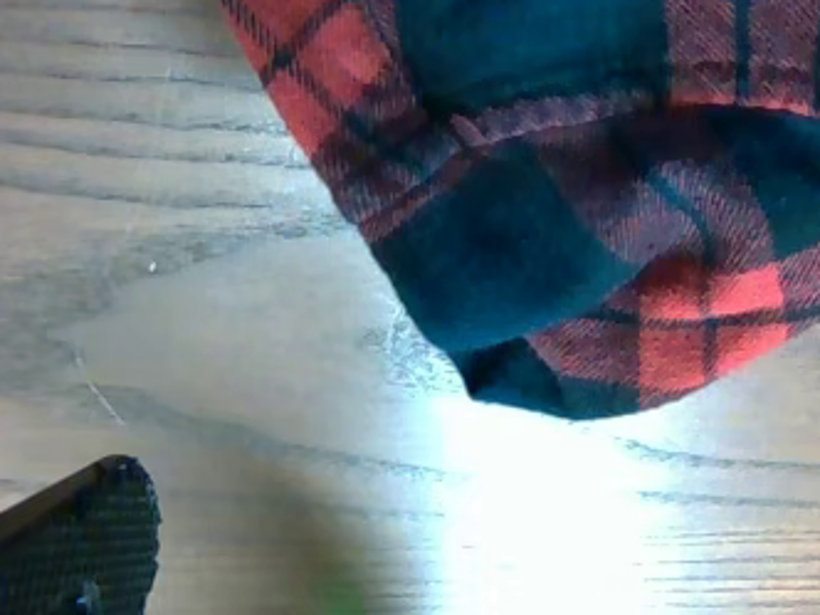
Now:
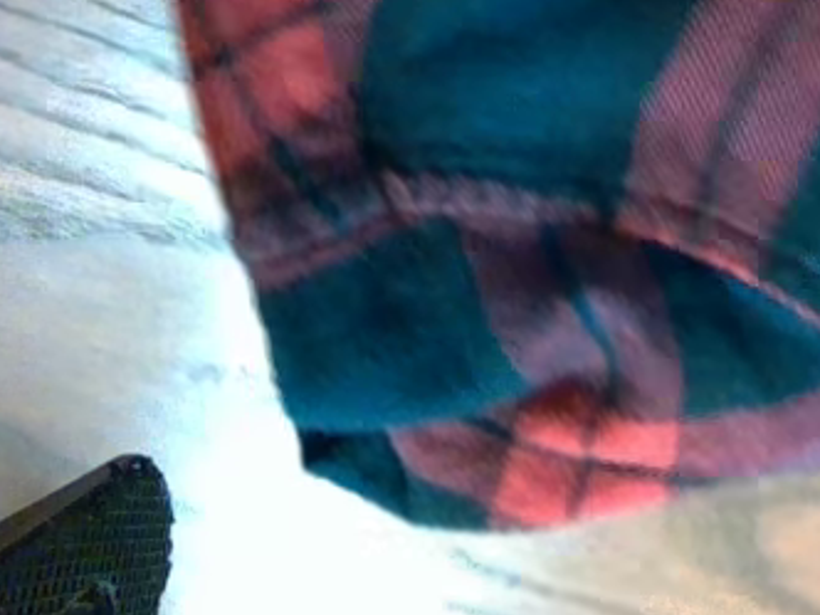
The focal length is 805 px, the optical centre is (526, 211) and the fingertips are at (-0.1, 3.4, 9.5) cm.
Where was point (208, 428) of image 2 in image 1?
[390, 388]
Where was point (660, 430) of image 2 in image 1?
[764, 274]
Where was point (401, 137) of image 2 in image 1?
[455, 84]
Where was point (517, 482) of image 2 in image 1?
[654, 358]
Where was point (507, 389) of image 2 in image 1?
[615, 275]
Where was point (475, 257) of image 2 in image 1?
[553, 168]
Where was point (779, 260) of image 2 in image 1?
out of view
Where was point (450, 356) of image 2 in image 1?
[556, 260]
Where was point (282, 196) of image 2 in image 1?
[369, 161]
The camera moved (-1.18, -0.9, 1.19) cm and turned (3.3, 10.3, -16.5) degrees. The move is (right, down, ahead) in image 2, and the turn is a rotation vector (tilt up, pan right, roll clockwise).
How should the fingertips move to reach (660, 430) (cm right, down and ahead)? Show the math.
Match in image 1: (764, 274)
Lens distortion: small
Corrected for the turn = (764, 274) rotated by (-3.3, -10.3, 16.5) degrees = (583, 361)
Shift in x = 583 - 660 = -77 px
Pixels from centre = 583 - 526 = 57 px
Depth = (focal length * move right - pixels from centre * move ahead) / shift = (805 * (-1.18) - 57 * 1.19) / (-77) = (-949.9 - 67.83) / (-77) = -1017.73 / (-77) = 13.2 cm
Right of the camera = (x - centre x) * depth / focal length = (660 - 526) * 13.2 / 805 = 2.2 cm
Down from the camera = (y - centre y) * depth / focal length = (430 - 211) * 13.2 / 805 = 3.6 cm
From the fingertips = (right, down, depth) - fingertips = (2.2, 3.6, 13.2) - (-0.1, 3.4, 9.5) = (2.3, 0.2, 3.7) cm
Between the fingers? no
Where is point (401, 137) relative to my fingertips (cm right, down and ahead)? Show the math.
Match in image 1: (455, 84)
Lens distortion: small
Corrected for the turn = (455, 84) rotated by (-3.3, -10.3, 16.5) degrees = (342, 92)
Shift in x = 342 - 401 = -59 px
Pixels from centre = 342 - 526 = -184 px
Depth = (focal length * move right - pixels from centre * move ahead) / shift = (805 * (-1.18) - (-184) * 1.19) / (-59) = (-949.9 - (-218.96)) / (-59) = -730.94 / (-59) = 12.4 cm
Right of the camera = (x - centre x) * depth / focal length = (401 - 526) * 12.4 / 805 = -1.9 cm
Down from the camera = (y - centre y) * depth / focal length = (137 - 211) * 12.4 / 805 = -1.1 cm
From the fingertips = (right, down, depth) - fingertips = (-1.9, -1.1, 12.4) - (-0.1, 3.4, 9.5) = (-1.8, -4.5, 2.9) cm
Between the fingers? no
